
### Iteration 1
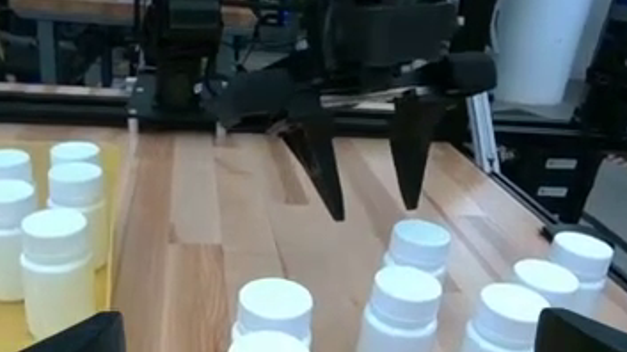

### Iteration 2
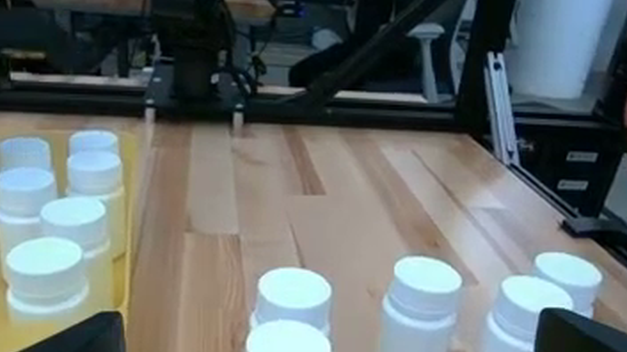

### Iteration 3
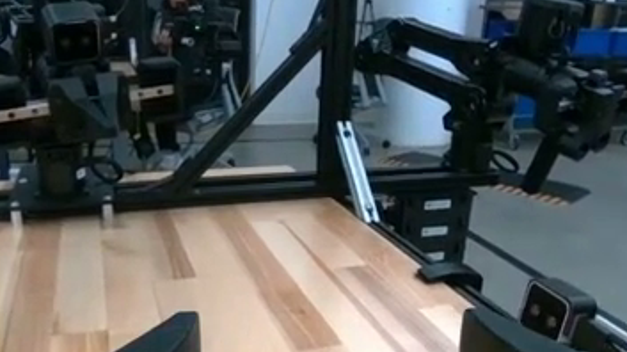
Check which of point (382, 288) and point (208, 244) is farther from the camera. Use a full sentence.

Of point (382, 288) and point (208, 244), the more remote from the camera is point (208, 244).

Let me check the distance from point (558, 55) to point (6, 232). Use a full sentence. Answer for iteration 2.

The estimated distance from point (6, 232) to point (558, 55) is 3845 millimetres.

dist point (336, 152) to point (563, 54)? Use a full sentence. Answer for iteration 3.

The segment joining point (336, 152) and point (563, 54) has a length of 327 millimetres.

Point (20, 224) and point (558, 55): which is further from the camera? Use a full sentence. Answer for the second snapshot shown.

Given point (20, 224) and point (558, 55), the farther one from the lens is point (558, 55).

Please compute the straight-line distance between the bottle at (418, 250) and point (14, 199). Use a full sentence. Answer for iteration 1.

distance from the bottle at (418, 250) to point (14, 199) is roughly 243 millimetres

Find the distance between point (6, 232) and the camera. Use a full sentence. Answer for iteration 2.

Point (6, 232) is at a depth of 339 millimetres.

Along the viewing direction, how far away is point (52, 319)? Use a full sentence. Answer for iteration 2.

From the lens, point (52, 319) is about 263 millimetres away.

